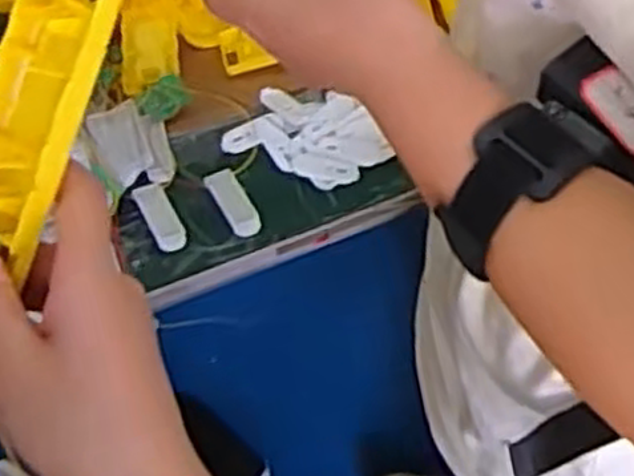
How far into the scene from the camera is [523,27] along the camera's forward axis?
1.301 feet

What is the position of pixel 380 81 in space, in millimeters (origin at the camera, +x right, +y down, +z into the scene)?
(25, -60, 363)

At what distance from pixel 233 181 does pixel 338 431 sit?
0.760 m

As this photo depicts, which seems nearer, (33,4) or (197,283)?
(33,4)

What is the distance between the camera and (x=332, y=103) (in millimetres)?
747

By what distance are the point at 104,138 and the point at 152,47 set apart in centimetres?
9.6

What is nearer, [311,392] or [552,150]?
[552,150]

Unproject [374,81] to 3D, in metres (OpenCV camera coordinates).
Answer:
(0.022, -0.061, 0.367)

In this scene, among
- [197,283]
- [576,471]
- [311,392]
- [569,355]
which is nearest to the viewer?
[569,355]

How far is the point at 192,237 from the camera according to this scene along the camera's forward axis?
683 millimetres

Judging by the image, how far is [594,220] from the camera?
1.019ft

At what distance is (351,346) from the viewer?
1.404 m

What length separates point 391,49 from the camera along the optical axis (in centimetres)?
35.5

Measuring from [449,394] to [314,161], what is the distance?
214 mm

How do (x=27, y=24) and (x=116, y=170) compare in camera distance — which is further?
(x=116, y=170)

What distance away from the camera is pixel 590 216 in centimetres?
31.2

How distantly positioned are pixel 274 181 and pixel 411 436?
0.753m

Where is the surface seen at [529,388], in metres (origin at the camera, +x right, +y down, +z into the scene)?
(0.106, 0.075, 0.472)

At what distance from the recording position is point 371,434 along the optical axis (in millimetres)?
1386

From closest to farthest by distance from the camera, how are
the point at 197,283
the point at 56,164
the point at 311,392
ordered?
the point at 56,164, the point at 197,283, the point at 311,392

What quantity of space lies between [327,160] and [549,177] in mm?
408

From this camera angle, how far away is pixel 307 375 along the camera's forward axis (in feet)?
4.648

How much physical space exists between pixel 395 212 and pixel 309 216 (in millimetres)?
69
